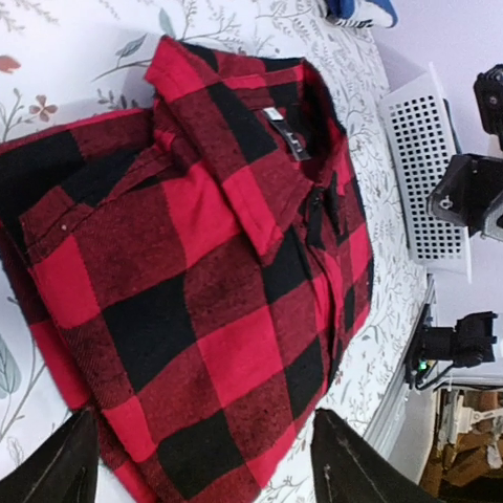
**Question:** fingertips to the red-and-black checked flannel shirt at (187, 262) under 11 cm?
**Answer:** Yes

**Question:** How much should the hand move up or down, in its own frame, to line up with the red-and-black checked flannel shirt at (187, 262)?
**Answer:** 2.2 cm up

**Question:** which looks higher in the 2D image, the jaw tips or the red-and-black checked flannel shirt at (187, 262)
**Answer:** The red-and-black checked flannel shirt at (187, 262)

